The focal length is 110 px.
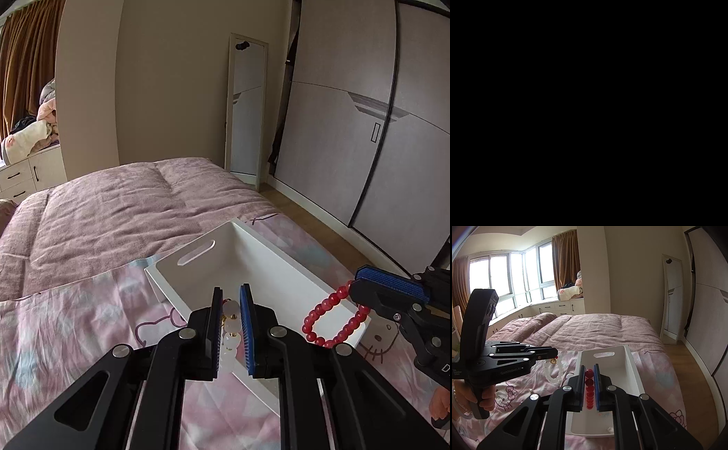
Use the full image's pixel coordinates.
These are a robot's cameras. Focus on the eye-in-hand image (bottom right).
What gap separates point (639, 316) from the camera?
1447 millimetres

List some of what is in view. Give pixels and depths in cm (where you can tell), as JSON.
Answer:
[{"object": "mauve quilt", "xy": [598, 329], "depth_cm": 72.1}, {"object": "pink cartoon-print sheet", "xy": [509, 395], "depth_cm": 31.3}, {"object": "tray", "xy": [635, 374], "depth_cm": 25.7}, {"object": "red bead bracelet", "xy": [589, 389]}]

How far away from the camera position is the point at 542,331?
2.510 feet

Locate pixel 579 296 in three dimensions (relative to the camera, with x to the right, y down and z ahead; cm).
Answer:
(-18.6, -78.9, 177.9)

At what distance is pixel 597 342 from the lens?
1.966 feet

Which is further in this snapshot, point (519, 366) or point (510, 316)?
point (510, 316)

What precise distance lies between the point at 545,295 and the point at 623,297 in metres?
2.170

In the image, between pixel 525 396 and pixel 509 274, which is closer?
pixel 525 396

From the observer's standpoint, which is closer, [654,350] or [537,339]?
[654,350]

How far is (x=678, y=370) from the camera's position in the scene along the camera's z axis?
3.127 feet

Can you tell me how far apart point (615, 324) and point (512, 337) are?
80.2cm

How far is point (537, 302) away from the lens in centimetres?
228.1

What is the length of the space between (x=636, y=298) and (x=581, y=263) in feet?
3.002

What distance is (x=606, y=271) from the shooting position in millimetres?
1161

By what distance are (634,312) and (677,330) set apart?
848 millimetres

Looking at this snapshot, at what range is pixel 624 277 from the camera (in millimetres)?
1216

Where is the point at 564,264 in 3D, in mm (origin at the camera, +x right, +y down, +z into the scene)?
(-564, -1660, 1838)

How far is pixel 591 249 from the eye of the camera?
1.021 meters
